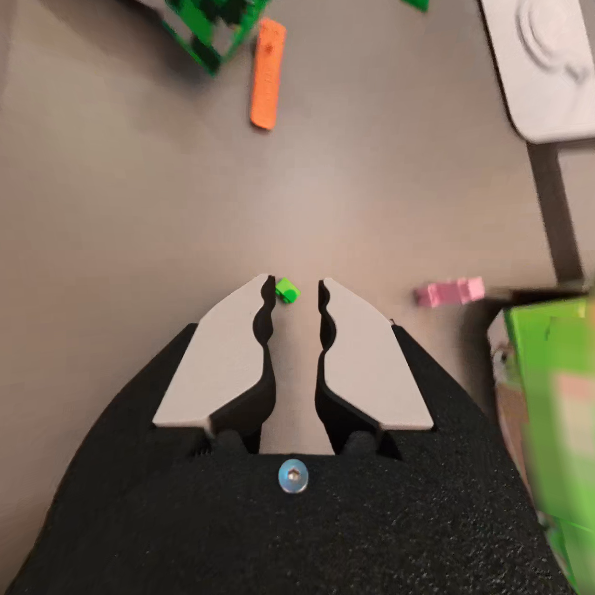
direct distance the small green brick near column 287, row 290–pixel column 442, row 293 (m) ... 0.12
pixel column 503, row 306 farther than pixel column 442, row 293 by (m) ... 0.04
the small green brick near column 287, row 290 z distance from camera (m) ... 0.17
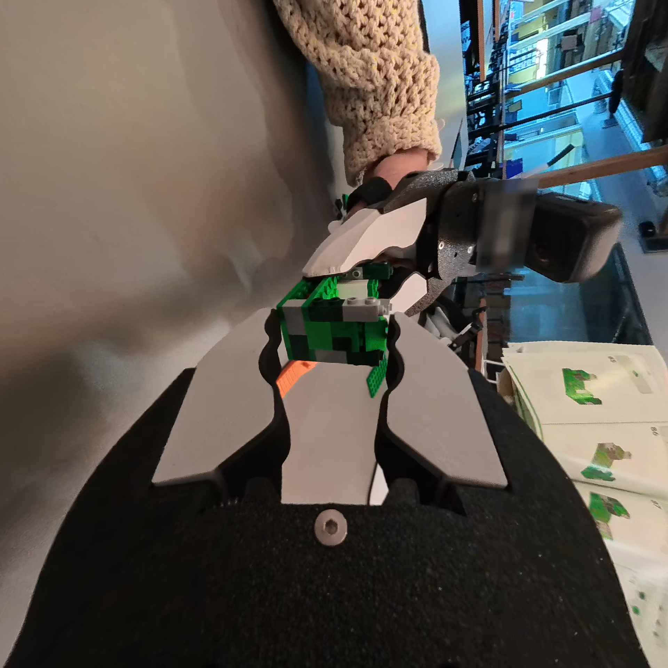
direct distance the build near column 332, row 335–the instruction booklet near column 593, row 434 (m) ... 0.38
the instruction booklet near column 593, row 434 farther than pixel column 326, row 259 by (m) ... 0.17
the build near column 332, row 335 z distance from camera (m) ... 0.13
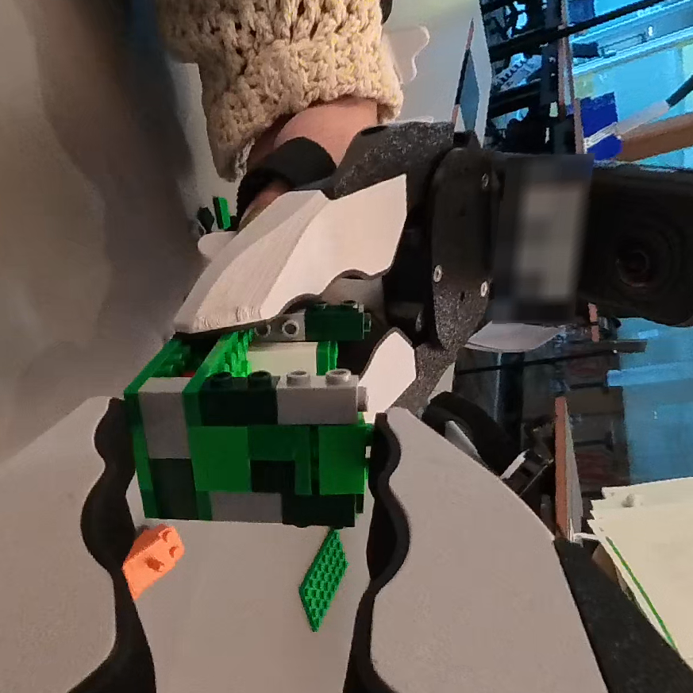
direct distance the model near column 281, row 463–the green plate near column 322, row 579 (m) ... 0.28
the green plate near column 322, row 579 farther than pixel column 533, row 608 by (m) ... 0.30
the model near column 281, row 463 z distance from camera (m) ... 0.13
